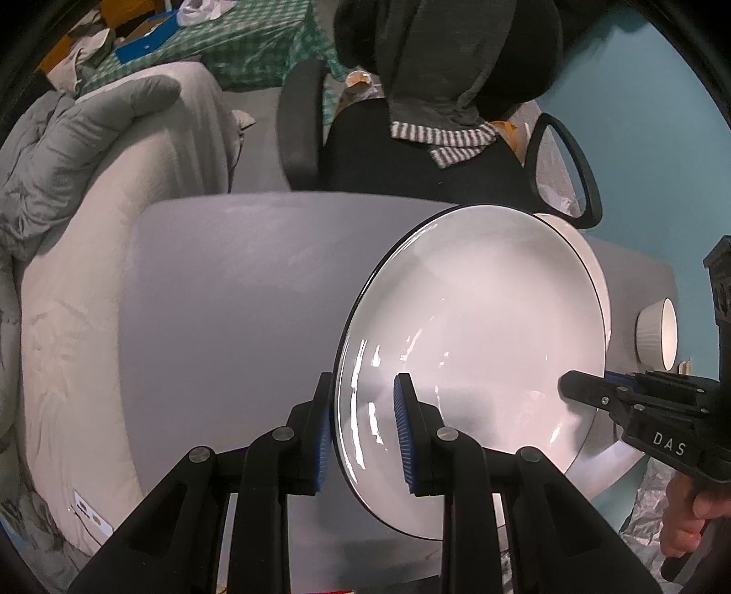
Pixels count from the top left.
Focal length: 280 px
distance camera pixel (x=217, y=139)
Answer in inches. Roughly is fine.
Its depth is about 28in.
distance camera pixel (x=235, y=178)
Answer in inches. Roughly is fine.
Its depth is about 35in.
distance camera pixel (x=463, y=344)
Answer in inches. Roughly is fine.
Its depth is about 5in.
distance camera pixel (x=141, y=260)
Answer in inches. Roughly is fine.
Its depth is about 7in.
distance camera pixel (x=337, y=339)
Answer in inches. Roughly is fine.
Its depth is about 8in.
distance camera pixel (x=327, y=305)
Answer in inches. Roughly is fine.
Its depth is about 8in.
